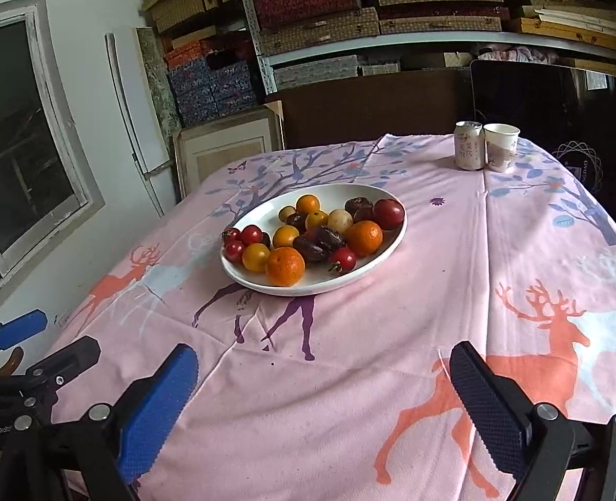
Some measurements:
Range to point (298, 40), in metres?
Somewhere near 1.183 metres.
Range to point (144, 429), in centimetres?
Close to 6.8 centimetres.
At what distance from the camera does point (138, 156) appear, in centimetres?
The camera is 143.1 centimetres from point (138, 156).
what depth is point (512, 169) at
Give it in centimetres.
It's 50.4 centimetres away.
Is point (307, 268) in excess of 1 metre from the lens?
No.
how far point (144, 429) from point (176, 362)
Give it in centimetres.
Straight line: 3.0 centimetres.
